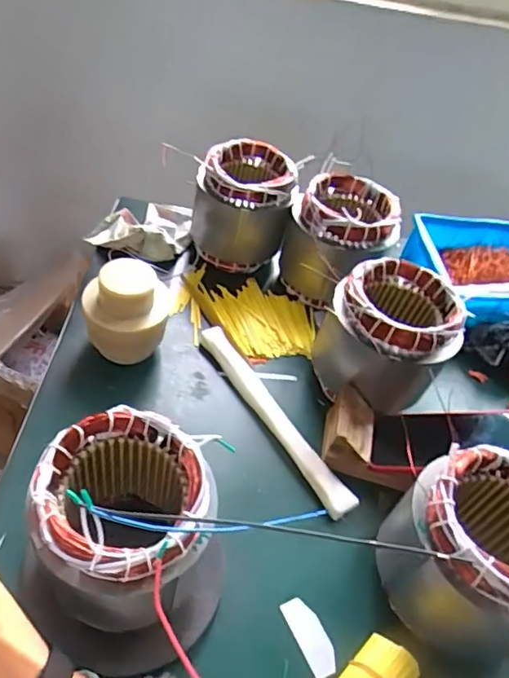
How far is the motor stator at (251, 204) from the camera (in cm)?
84.9
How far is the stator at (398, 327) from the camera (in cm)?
67.8
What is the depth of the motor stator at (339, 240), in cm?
80.4
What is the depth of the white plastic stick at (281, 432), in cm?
66.8
